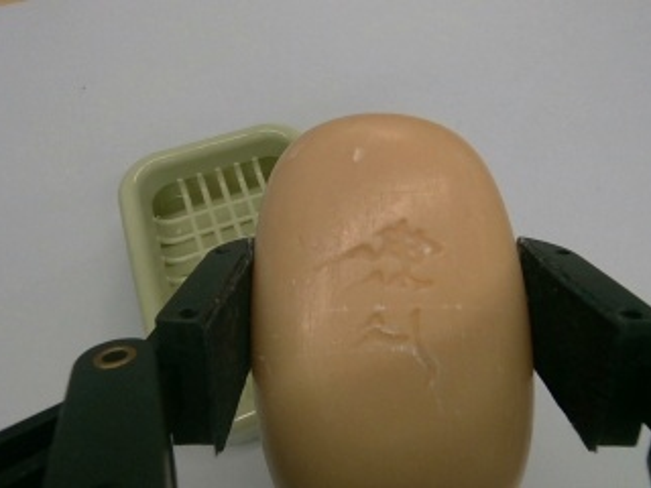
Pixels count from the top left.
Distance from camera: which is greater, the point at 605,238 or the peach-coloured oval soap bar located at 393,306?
The point at 605,238
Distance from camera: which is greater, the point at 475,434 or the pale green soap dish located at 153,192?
The pale green soap dish located at 153,192
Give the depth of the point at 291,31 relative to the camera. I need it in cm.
Roughly 27.8cm
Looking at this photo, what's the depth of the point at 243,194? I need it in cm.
Roughly 20.5cm
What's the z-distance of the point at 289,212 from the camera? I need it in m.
Roughly 0.087m
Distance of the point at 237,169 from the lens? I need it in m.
Roughly 0.206m
